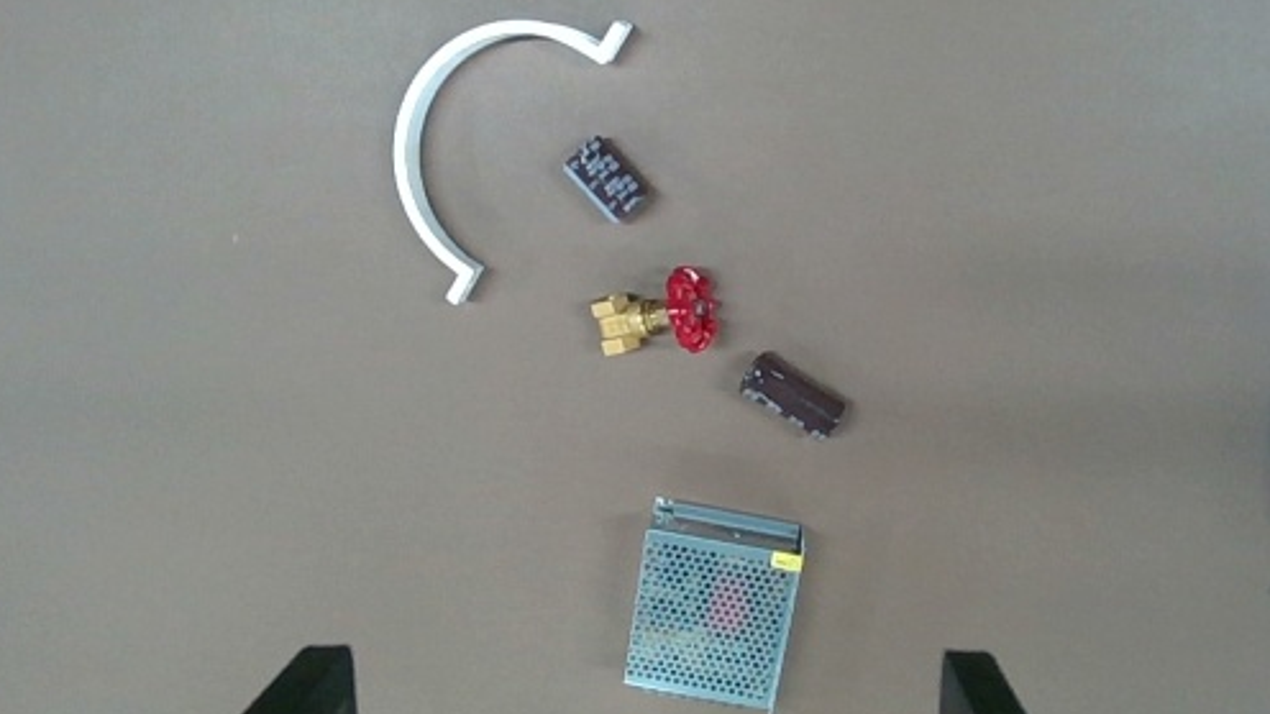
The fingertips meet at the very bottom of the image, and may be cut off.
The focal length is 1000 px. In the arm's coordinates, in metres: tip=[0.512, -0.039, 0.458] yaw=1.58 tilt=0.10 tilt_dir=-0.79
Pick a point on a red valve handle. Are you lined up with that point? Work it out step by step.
Red valve handle: at (692, 308)
Going straight down, the gripper lands at: (748, 311)
Offset right in the picture ≈ -0.031 m
Offset up in the picture ≈ 0.008 m
Picture right, in the arm's axes = (cos(yaw), sin(yaw)) = (cos(1.58), sin(1.58)) = (-0.009, 1.000)
Picture up, in the arm's axes = (-sin(yaw), cos(yaw)) = (-1.000, -0.009)
Move = offset right × picture right + offset up × picture up = -0.031 × (-0.009, 1.000) + 0.008 × (-1.000, -0.009) = (-0.008, -0.031) m
New position = tip + move = (0.512, -0.039) + (-0.008, -0.031) = (0.504, -0.070) m
Distance to move = √((-0.008)² + (-0.031)²) = 0.032 m
Lined up (within 0.02 m)? 0.032 ≥ 0.02, so no
